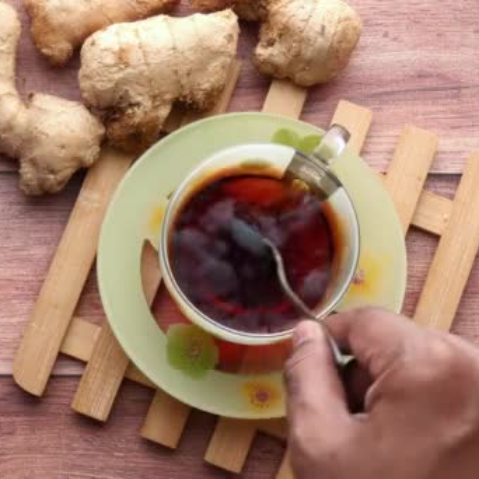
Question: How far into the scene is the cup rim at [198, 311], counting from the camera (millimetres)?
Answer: 595

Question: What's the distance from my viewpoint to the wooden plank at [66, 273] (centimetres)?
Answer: 67.4

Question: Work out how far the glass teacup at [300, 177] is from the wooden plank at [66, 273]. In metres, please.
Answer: 0.129

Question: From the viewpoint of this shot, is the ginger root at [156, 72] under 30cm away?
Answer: No.

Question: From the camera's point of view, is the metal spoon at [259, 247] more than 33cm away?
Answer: Yes.

